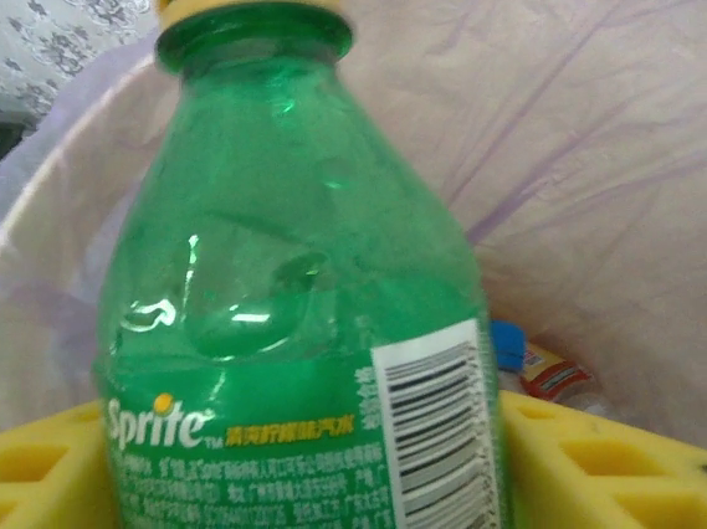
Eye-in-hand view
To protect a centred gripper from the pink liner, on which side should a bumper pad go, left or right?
Right

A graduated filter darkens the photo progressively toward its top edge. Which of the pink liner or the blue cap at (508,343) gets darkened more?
The pink liner

